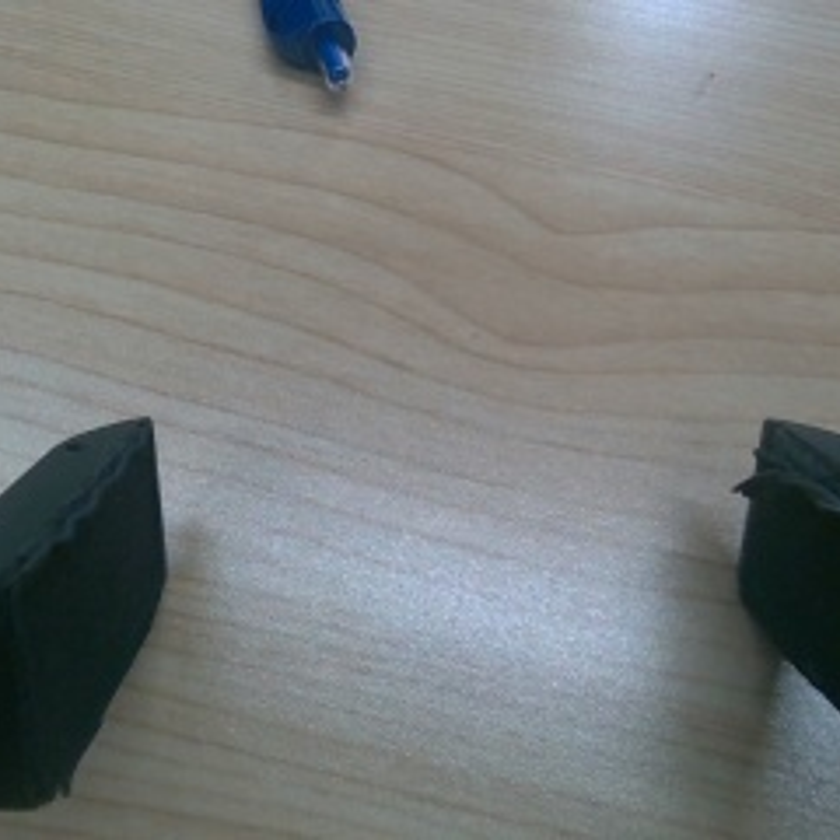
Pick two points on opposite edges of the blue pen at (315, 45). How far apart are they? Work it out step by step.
Physical size ≈ 1.7 cm
Edges: (274, 45), (355, 45)
Apparent size = 355 - 274 = 81 px
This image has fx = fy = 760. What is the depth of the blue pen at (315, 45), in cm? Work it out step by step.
Depth = focal length × physical size / apparent size = 760 × 1.7 / 81 = 16.0 cm
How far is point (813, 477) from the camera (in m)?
0.079
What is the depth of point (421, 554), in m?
0.107
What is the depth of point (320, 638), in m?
0.102
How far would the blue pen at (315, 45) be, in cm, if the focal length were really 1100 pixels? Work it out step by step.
Depth = focal length × physical size / apparent size = 1100 × 1.7 / 81 = 23.1 cm
